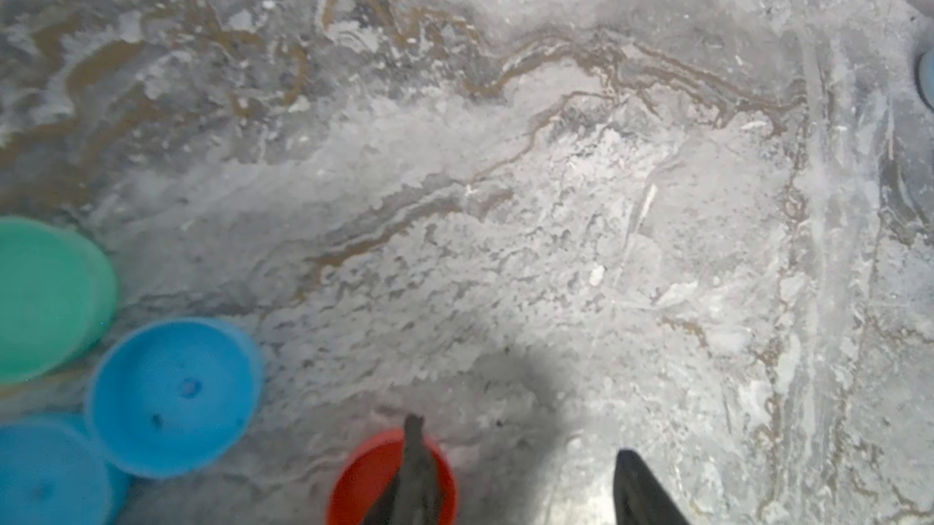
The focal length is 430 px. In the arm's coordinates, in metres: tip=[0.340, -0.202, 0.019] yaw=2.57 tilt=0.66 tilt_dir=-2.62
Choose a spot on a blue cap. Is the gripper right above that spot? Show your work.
Blue cap: at (176, 383)
Where the gripper would land: (511, 457)
Gap right in the picture ≈ -0.068 m
Gap up in the picture ≈ 0.022 m
Picture right, in the arm's axes = (cos(yaw), sin(yaw)) = (cos(2.57), sin(2.57)) = (-0.841, 0.541)
Picture up, in the arm's axes = (-sin(yaw), cos(yaw)) = (-0.541, -0.841)
Move = gap right × picture right + gap up × picture up = -0.068 × (-0.841, 0.541) + 0.022 × (-0.541, -0.841) = (0.045, -0.055) m
Goal = tip + move = (0.340, -0.202) + (0.045, -0.055) = (0.385, -0.257) m
Distance to move = √(0.045² + (-0.055)²) = 0.071 m
Lined up (within 0.02 m)? 0.071 ≥ 0.02, so no
